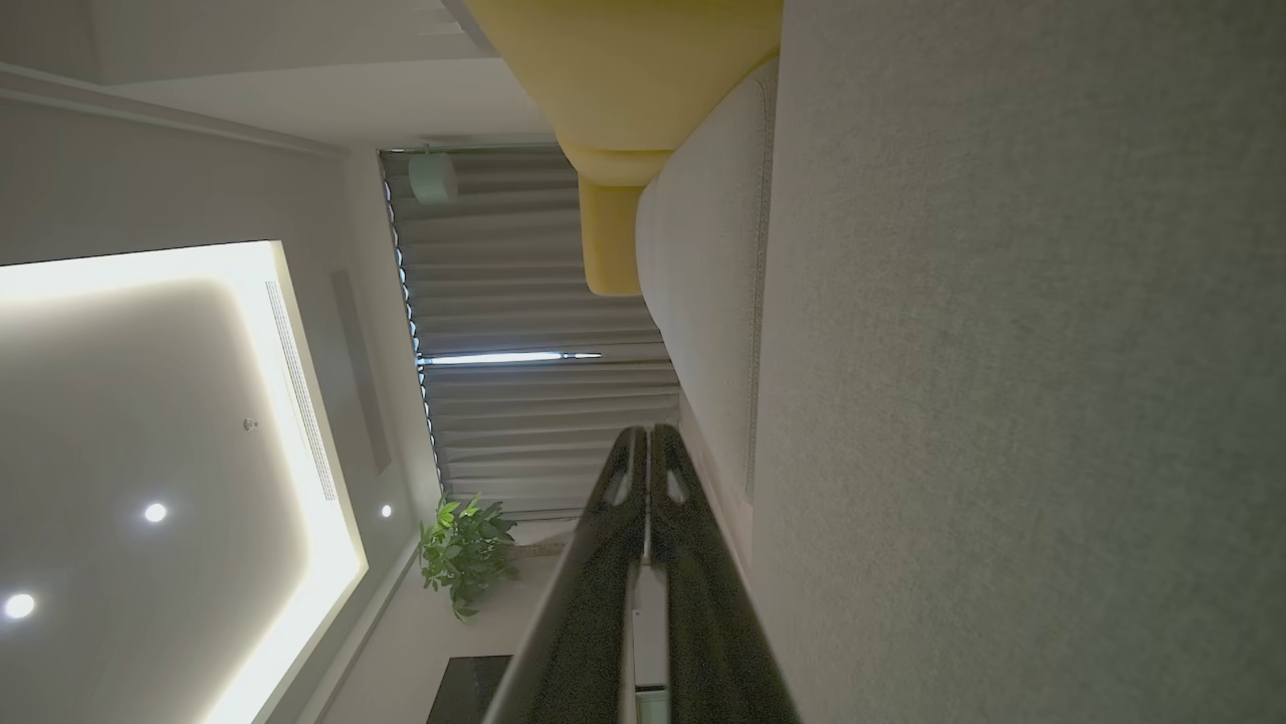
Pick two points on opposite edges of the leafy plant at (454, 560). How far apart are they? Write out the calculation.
Actual size: about 70.7 cm
Endpoints: (424, 586), (503, 518)
Size in pixels = sqrt((503 - 424)^2 + (586 - 518)^2) = 104 px
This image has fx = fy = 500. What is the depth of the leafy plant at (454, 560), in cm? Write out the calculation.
Distance = focal length * actual size / size in pixels = 500 * 70.7 / 104 = 339.9 cm
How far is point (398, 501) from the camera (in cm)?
392.9
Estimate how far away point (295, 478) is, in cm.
272.2
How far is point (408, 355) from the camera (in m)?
3.705
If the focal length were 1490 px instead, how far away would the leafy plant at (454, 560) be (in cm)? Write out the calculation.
Distance = focal length * actual size / size in pixels = 1490 * 70.7 / 104 = 1012.9 cm
